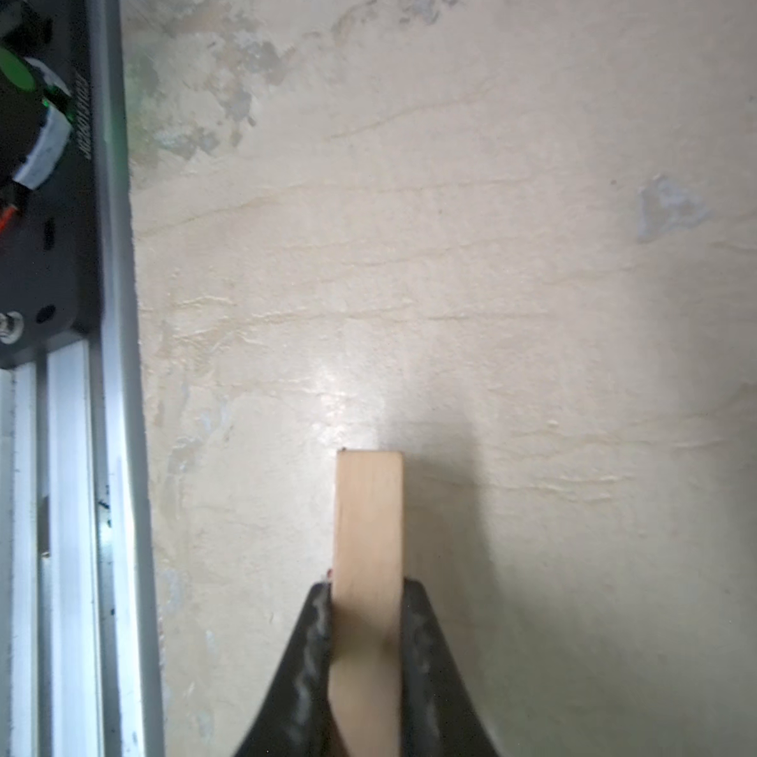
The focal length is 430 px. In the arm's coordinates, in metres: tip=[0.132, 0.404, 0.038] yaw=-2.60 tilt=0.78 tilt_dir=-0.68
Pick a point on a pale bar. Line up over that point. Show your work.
Pale bar: at (367, 515)
Spot straight below the gripper: (360, 614)
Gap right in the picture ~ 0.005 m
Gap up in the picture ~ 0.020 m
Picture right, in the arm's axes = (cos(yaw), sin(yaw)) = (cos(-2.60), sin(-2.60)) = (-0.857, -0.516)
Picture up, in the arm's axes = (-sin(yaw), cos(yaw)) = (0.516, -0.857)
Move = gap right * picture right + gap up * picture up = 0.005 * (-0.857, -0.516) + 0.020 * (0.516, -0.857) = (0.006, -0.020) m
New position = tip + move = (0.132, 0.404) + (0.006, -0.020) = (0.138, 0.384) m
Distance to move = sqrt(0.006**2 + (-0.020)**2) = 0.021 m
Lined up already (within 0.02 m)? 0.021 >= 0.02, so no
